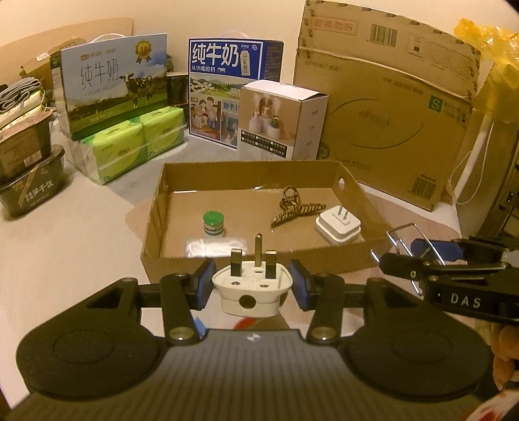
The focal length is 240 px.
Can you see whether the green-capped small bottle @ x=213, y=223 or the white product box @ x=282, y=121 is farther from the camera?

the white product box

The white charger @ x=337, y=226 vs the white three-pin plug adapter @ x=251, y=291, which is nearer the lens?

the white three-pin plug adapter

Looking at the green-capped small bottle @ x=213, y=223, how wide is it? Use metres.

about 0.029 metres

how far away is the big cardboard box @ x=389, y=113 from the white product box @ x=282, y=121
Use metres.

about 0.227 metres

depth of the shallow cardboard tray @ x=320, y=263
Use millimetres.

about 288 millimetres

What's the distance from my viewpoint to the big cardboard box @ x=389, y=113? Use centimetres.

about 40.7 centimetres

